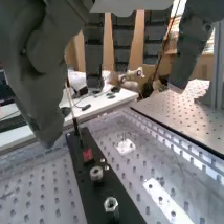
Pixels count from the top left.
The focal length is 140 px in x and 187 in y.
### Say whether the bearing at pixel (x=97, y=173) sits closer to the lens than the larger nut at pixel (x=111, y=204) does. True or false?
false

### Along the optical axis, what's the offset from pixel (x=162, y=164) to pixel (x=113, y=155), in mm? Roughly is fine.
55 mm

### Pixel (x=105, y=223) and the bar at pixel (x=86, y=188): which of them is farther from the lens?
the bar at pixel (x=86, y=188)

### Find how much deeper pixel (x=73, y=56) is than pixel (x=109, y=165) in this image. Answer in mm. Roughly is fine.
2365 mm

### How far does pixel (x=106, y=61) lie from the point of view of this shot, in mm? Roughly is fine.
2686 mm

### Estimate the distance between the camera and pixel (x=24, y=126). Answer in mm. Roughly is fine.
812 mm

